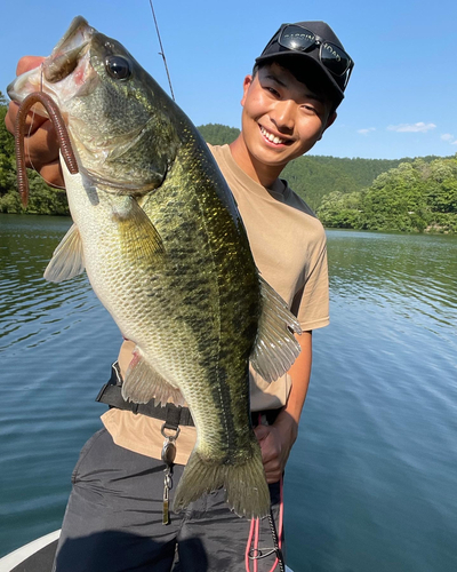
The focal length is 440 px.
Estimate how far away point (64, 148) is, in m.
0.484
